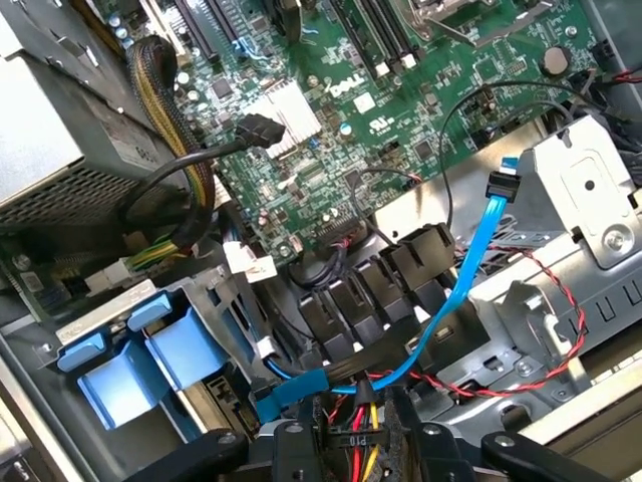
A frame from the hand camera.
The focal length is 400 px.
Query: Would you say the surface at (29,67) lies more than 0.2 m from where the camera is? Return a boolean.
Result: False
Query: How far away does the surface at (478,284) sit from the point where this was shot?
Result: 23.3 cm.
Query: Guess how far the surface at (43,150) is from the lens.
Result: 14.7 cm.
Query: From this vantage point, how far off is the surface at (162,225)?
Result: 27.0 cm.
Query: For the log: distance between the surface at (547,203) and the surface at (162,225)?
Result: 24.7 cm.
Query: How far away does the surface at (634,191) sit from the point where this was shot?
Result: 23.2 cm.
